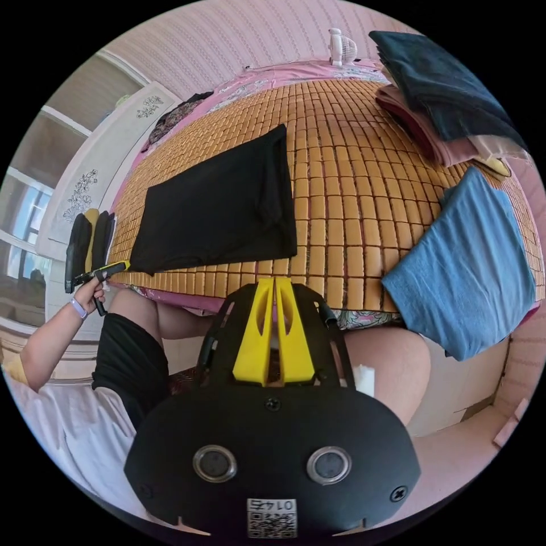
Operator: how far between pixel [252, 191] and pixel [169, 230]
Answer in cm.
Robot: 21.3 cm.
Operator: In this picture, how far from the camera is pixel [169, 230] (cm)?
Robot: 31.0 cm.
Operator: At what distance from the camera does pixel [174, 172] appear (cm)?
Robot: 39.8 cm.
Operator: Is pixel [256, 144] further away from the camera than pixel [172, 175]? (yes/no)
Robot: No.
Operator: Estimate the true distance between pixel [159, 250] and pixel [174, 172]. Answer in cm.
Robot: 30.2 cm.
Operator: What depth does the camera see pixel [252, 191] at (cm)?
Robot: 24.8 cm.
Operator: Next: depth of pixel [159, 250] minus depth of pixel [344, 298]. Answer in cm.
Robot: 13.0 cm.
